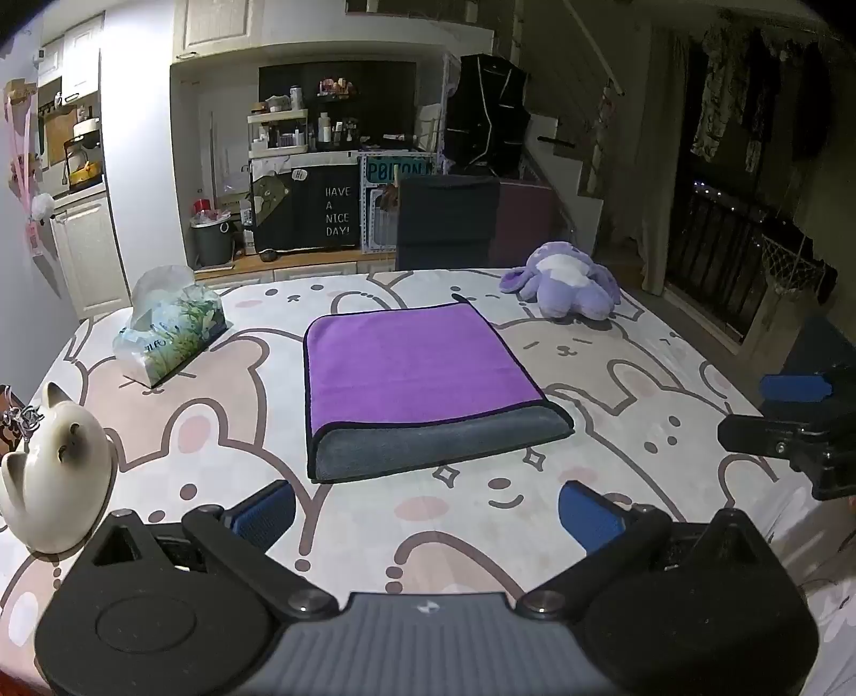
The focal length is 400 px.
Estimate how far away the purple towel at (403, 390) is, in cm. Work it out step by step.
True span ~ 29.6 cm
Endpoints: (306, 400), (530, 378)
Span in the image = sqrt((530 - 306)**2 + (400 - 378)**2) = 225 px
Distance = focal length * true span / span in the image = 400 * 29.6 / 225 = 52.6 cm
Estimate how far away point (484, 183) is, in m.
1.303
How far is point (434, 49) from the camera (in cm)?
156.0
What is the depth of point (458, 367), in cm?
54.6
